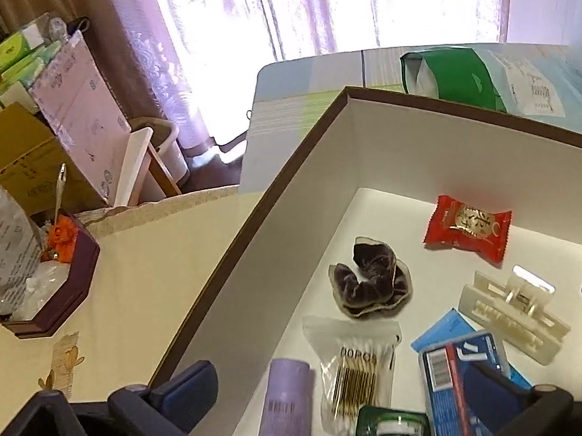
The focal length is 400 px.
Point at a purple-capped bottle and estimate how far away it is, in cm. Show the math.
Location: (284, 427)
Opposite edges: (260, 420), (311, 429)
Size in the image = sqrt((311 - 260)**2 + (429 - 420)**2) = 52 px
Actual size ~ 3.6 cm
Distance from the camera = focal length * actual size / size in the image = 400 * 3.6 / 52 = 27.7 cm
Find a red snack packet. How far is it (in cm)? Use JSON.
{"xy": [455, 224], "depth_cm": 32.9}
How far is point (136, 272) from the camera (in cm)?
73.6
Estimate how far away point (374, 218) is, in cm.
37.4
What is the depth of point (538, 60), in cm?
49.7
